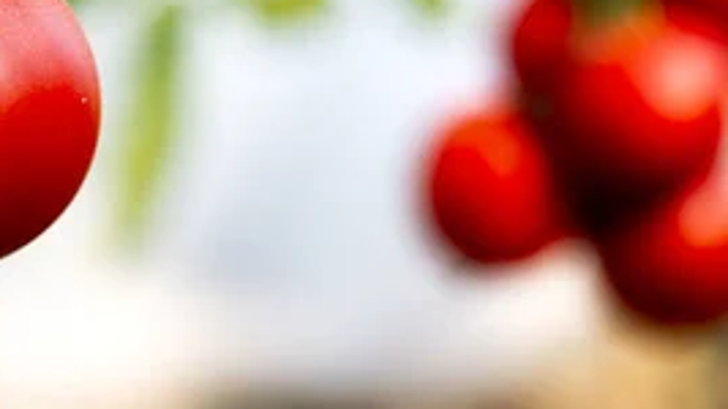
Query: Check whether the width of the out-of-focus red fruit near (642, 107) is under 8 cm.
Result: yes
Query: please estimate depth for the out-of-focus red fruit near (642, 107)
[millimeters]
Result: 943
